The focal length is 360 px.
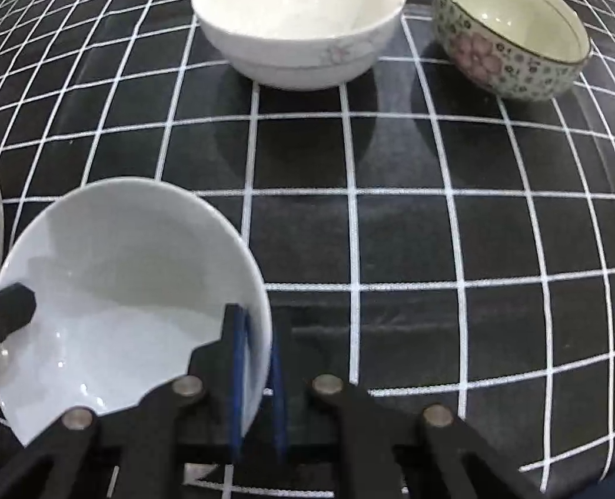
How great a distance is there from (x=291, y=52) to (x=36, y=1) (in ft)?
1.337

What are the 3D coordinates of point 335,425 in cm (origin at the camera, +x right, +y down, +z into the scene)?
(0.7, 4.0, 7.4)

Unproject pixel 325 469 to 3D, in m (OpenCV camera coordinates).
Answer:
(0.011, 0.095, 0.135)

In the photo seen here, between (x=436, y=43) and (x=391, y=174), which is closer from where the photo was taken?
(x=391, y=174)

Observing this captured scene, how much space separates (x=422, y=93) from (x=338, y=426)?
0.615 feet

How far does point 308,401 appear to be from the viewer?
0.263 ft

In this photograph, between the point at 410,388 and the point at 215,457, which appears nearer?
the point at 215,457

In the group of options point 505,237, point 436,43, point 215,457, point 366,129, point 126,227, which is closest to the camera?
point 215,457

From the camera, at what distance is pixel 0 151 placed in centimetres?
19.4

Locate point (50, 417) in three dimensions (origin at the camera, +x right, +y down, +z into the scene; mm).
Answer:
(-99, 71, 105)

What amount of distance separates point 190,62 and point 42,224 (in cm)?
15.0

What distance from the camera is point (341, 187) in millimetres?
175

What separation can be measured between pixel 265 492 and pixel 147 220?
0.128m

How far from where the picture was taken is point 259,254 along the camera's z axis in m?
0.166

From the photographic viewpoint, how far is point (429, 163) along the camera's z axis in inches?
7.04

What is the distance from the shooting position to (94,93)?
0.203 m

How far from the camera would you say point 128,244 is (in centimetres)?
13.7

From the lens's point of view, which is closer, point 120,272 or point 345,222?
point 120,272

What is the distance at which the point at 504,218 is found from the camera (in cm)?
16.9

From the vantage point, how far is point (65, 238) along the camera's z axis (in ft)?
0.413

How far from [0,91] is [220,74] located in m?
0.228

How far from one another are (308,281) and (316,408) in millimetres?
86

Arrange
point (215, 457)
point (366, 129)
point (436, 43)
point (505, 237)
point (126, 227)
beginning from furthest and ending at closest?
point (436, 43) → point (366, 129) → point (505, 237) → point (126, 227) → point (215, 457)
